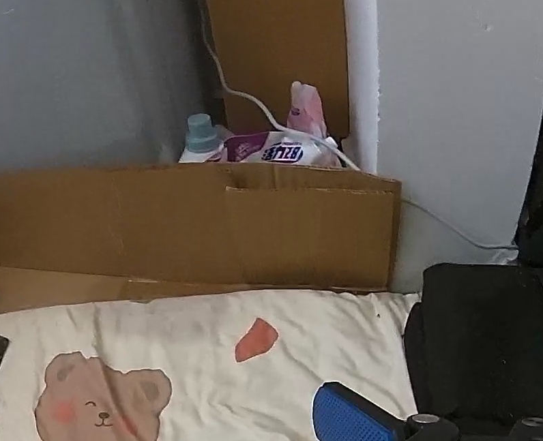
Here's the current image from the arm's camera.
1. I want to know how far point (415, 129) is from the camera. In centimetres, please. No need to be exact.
Its depth is about 63 cm.
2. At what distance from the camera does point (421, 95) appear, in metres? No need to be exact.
About 0.60 m from the camera.
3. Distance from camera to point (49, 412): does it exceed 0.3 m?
Yep.
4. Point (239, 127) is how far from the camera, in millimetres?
It's 901 mm away.
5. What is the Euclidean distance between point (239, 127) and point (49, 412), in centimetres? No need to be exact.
About 58 cm, straight-line.
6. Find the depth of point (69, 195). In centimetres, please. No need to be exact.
77 cm, roughly.
